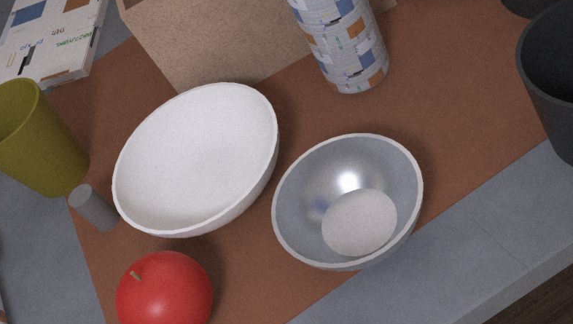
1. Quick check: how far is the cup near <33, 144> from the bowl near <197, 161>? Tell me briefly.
Around 5.2 inches, point to point.
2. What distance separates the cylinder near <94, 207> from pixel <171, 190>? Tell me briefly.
Best guess: 2.4 inches.
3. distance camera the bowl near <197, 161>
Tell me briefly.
The depth is 20.8 inches.
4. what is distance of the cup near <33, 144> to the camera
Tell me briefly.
It's roughly 20.5 inches from the lens.
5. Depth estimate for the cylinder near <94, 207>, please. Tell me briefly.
The cylinder near <94, 207> sits about 19.9 inches away.
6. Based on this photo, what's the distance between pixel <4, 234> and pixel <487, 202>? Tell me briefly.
That's roughly 16.5 inches.
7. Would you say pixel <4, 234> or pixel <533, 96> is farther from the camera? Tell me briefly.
Pixel <4, 234> is the farther one.
